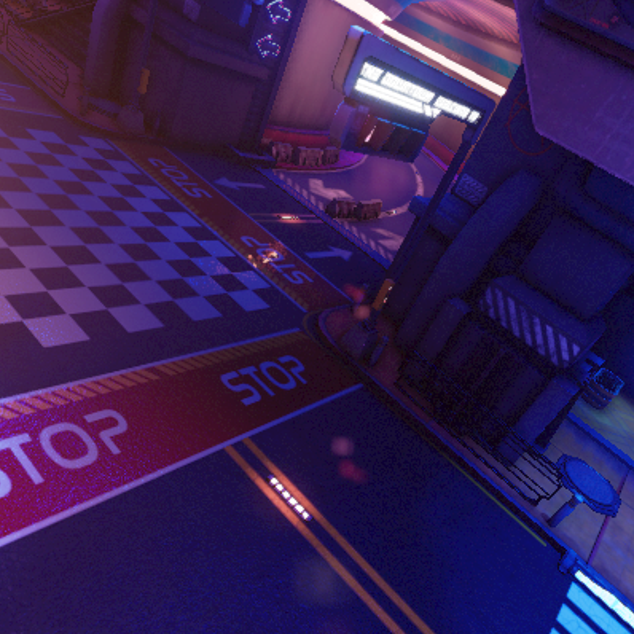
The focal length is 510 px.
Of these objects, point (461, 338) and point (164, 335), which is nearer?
point (164, 335)

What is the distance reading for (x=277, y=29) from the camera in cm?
2488

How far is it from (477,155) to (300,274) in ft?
22.6

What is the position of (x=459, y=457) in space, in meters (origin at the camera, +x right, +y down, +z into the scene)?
(3.70, 3.66, 12.60)

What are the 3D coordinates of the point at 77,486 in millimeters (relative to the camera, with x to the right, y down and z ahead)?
(-3842, 2774, 8288)

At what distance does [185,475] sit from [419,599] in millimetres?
4862

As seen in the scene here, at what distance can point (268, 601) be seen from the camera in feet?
25.4

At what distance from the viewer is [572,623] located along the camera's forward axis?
957 cm

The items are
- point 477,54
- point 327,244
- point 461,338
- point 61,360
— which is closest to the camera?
point 61,360

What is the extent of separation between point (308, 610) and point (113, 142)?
63.4 ft

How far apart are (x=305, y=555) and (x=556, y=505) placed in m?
7.47

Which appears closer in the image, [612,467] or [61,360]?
[61,360]

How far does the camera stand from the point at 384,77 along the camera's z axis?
339 inches

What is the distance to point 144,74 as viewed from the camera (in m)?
21.6

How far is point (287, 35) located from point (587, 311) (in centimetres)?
1992

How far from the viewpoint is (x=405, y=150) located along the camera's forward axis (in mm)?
10314

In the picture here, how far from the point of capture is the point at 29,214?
14590 mm

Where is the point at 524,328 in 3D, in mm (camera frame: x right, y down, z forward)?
(5445, 347, 12948)

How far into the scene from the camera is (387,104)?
29.8 ft

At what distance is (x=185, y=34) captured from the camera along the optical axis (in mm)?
22184

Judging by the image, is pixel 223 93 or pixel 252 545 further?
pixel 223 93

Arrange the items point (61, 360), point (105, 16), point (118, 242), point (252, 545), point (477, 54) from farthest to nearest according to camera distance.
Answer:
point (477, 54) > point (105, 16) > point (118, 242) > point (61, 360) > point (252, 545)

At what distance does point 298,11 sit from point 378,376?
18831 millimetres
